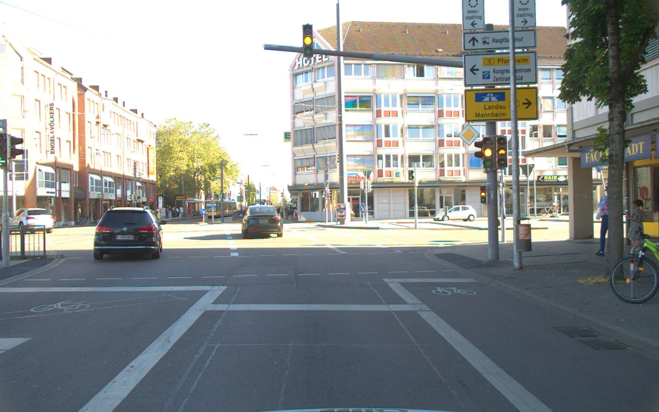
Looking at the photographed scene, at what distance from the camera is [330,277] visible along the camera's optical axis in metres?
11.5

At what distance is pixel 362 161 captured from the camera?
58.2 m

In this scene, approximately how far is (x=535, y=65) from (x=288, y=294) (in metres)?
9.72

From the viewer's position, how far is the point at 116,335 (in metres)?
6.31

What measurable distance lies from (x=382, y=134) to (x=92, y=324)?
52.8 metres

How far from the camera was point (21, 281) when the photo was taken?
34.6 ft

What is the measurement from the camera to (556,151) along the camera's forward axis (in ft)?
60.8

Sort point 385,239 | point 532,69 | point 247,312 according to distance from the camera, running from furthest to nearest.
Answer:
point 385,239 > point 532,69 > point 247,312

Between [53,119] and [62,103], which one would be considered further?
[62,103]

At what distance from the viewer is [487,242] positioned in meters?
20.6

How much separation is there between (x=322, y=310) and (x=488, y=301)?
2.73 meters

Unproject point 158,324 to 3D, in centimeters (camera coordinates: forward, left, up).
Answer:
(686, 219, -144)

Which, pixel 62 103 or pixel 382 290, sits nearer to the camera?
pixel 382 290

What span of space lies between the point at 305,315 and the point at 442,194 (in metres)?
53.6

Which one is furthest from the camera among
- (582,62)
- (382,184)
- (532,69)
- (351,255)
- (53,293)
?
(382,184)

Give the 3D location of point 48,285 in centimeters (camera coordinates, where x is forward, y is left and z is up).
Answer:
(1017, 525, -144)

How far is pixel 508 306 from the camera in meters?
8.28

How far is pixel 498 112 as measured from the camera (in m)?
14.9

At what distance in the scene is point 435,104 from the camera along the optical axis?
59.6 m

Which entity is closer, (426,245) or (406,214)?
(426,245)

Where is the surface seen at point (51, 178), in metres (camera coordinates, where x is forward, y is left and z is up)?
(60.96, 31.16, 2.56)

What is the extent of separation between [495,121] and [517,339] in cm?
1162

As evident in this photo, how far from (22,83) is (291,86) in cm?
2802
